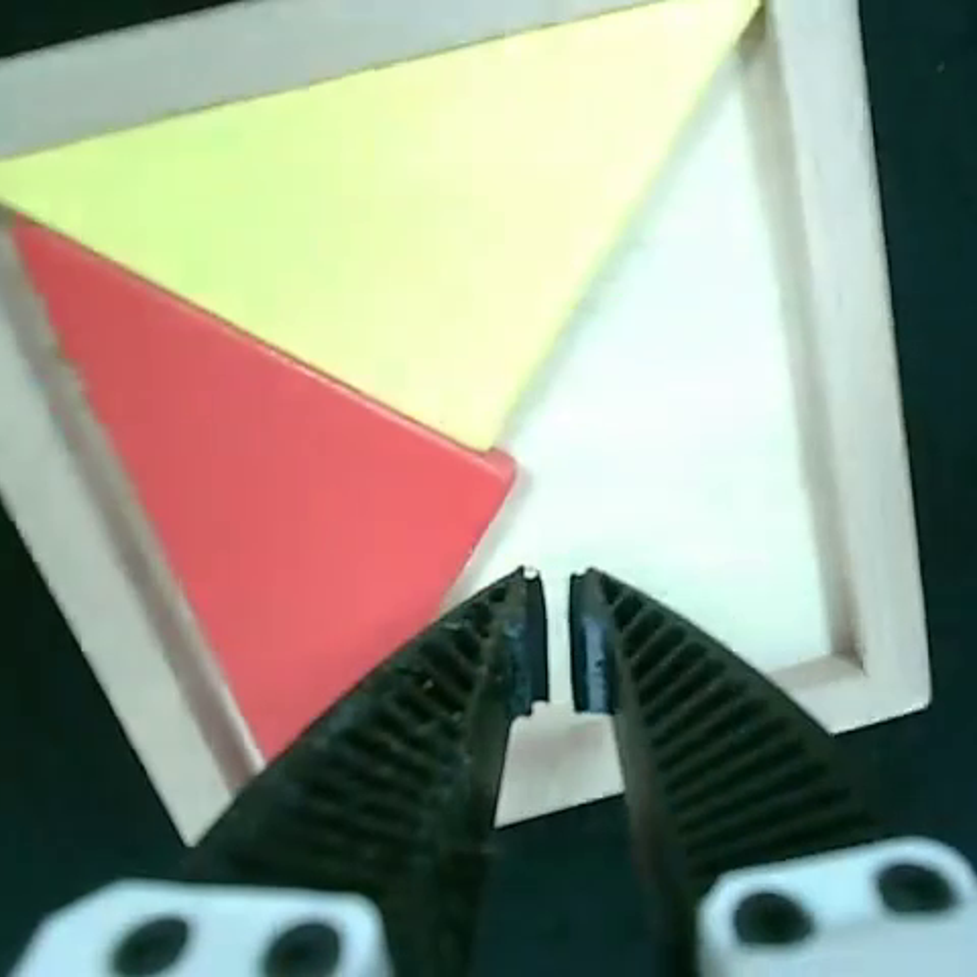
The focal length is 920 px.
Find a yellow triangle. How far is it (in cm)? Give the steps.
Pixel: (391, 222)
Edges: (364, 72), (452, 436)
Apparent size = √((452 − 364)² + (436 − 72)²) = 374 px
Actual size ≈ 4.7 cm
Distance from the camera = focal length × actual size ÷ apparent size = 920 × 4.7 ÷ 374 = 11.6 cm
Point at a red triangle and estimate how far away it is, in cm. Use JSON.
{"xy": [269, 532], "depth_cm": 13.3}
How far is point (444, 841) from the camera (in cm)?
8.7
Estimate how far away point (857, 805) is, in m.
0.088
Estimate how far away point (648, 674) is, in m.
0.111
